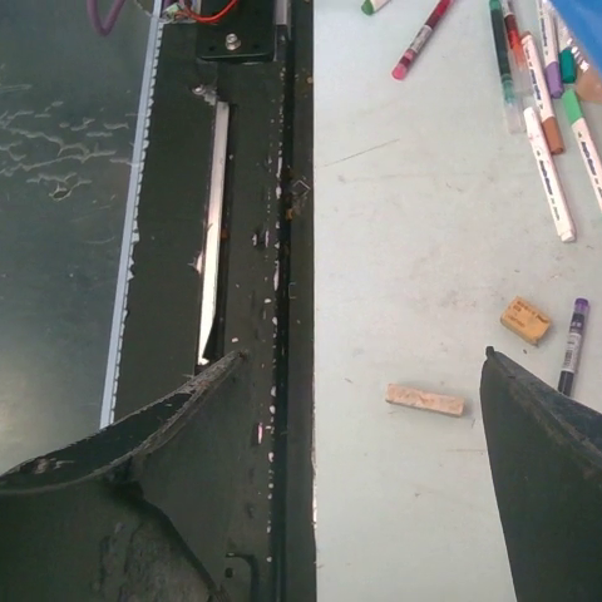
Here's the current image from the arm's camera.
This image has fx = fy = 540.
Input: How far forward must the end effector still travel before its fingertips draw level with the purple pen seen at (576,332) (inches)?
Output: 6.0
Input: is the purple pen seen at (576,332) more right than the gripper fingers
Output: yes
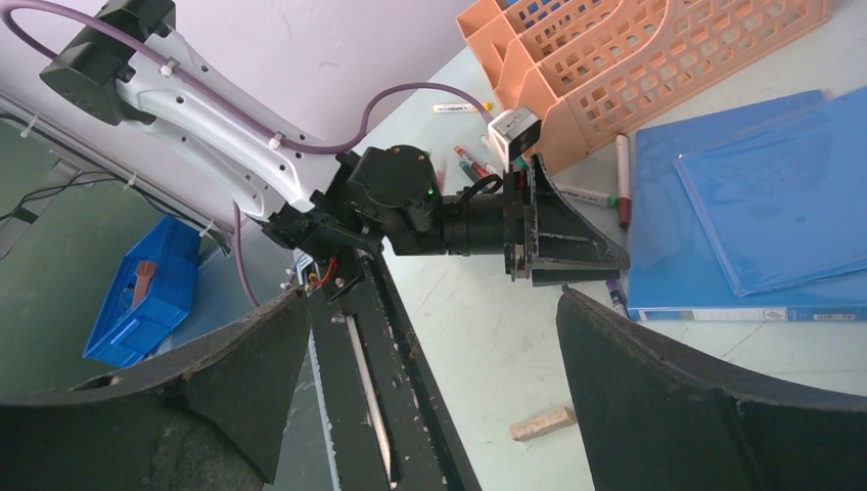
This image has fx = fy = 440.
Input: How far forward must the end effector still travel before its fingertips draw level with the stiff blue plastic folder seen at (775,184) (inches)?
Output: 7.7
Input: is the stiff blue plastic folder seen at (775,184) more right than the gripper fingers
Output: yes
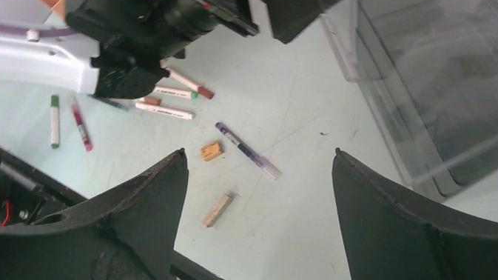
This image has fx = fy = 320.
Input: How far forward must the end effector still travel before its fingertips draw level with the purple pen (inches)?
Output: 7.2
